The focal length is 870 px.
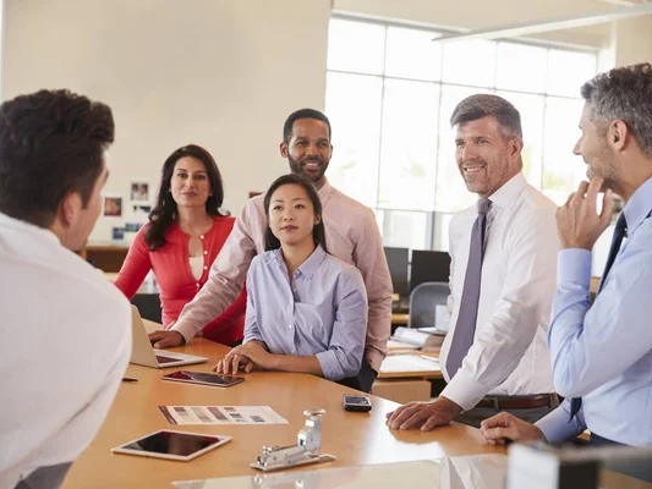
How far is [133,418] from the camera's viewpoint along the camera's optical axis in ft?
7.91

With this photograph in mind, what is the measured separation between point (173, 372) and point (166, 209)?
1.34m

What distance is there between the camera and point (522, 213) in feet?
9.16

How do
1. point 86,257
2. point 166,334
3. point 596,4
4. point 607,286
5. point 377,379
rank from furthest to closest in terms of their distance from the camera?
point 596,4
point 86,257
point 377,379
point 166,334
point 607,286

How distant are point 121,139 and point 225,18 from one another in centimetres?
182

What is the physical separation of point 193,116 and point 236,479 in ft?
25.8

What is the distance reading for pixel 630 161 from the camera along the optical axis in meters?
2.03

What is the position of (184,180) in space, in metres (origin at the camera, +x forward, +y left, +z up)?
(4.26, 0.70, 0.31)

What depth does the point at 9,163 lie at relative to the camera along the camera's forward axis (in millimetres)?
1460

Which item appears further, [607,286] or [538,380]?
[538,380]

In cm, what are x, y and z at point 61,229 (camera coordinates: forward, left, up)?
(151, 46, 3)

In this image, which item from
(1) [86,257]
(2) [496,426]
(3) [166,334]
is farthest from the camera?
(1) [86,257]

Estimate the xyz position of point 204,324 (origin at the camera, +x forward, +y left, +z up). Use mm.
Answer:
(3957, 552, -365)

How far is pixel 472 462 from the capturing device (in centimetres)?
210

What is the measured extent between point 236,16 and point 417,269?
3.49 m

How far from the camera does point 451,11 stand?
11116 mm

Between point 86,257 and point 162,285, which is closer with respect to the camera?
point 162,285

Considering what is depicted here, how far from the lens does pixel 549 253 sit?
267cm

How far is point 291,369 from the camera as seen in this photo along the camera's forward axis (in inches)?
127

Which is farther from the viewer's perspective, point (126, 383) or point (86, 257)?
point (86, 257)

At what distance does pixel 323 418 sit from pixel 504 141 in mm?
1116

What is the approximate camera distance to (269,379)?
3088mm

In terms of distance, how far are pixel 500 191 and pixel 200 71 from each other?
7.06 meters
